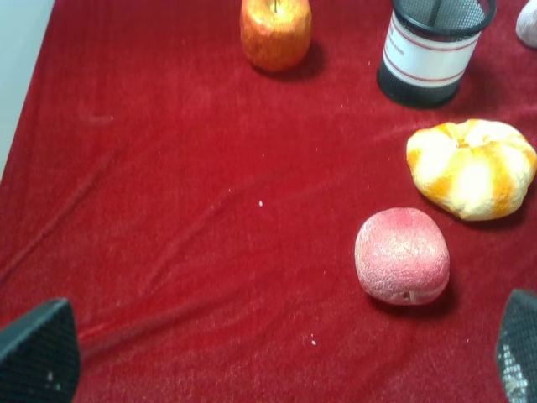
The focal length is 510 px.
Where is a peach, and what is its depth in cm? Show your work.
Position in the image: (401, 253)
Opposite edges: (402, 207), (402, 304)
Apparent size = 304 - 207 = 97 px
Real size ≈ 7.0 cm
Distance from the camera = focal length × real size / apparent size = 510 × 7.0 / 97 = 36.8 cm
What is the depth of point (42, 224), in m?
0.437
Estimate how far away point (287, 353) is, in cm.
37.9
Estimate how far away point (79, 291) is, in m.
0.405
